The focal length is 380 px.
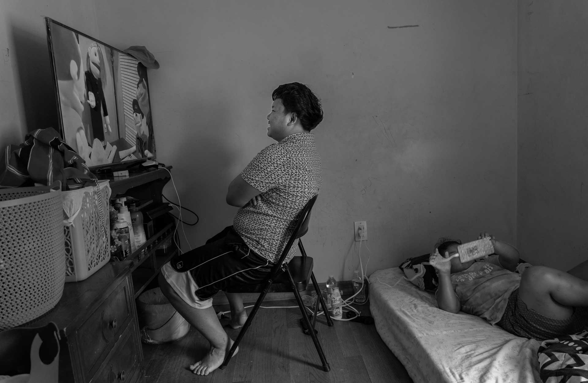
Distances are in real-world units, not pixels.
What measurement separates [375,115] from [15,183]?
1.92 m

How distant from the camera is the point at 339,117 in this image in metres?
2.41

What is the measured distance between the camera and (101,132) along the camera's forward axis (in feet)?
5.68

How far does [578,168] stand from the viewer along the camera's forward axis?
203 cm

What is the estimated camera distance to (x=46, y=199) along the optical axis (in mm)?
893

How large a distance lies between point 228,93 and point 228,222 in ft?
2.62

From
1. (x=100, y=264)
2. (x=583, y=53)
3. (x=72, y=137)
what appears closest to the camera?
(x=100, y=264)

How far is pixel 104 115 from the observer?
176cm

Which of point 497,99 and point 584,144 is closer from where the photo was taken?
point 584,144

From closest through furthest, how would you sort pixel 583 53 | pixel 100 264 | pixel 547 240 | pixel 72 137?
pixel 100 264, pixel 72 137, pixel 583 53, pixel 547 240

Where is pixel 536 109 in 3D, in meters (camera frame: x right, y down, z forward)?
(1.46, -0.50, 2.31)

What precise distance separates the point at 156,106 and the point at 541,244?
2477mm

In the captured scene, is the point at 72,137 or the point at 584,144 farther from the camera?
the point at 584,144

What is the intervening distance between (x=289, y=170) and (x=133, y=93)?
105 centimetres

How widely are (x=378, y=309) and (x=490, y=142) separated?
1.32 m

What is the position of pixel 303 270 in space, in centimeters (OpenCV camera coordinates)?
(5, 39, 190)

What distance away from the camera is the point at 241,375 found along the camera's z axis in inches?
68.6

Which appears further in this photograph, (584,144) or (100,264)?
(584,144)

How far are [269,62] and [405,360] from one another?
1775 mm

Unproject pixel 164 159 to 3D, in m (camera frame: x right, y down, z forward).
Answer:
(-0.80, -0.20, 2.38)

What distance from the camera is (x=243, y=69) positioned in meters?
2.32

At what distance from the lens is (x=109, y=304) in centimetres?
110

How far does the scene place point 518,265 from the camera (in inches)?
82.0
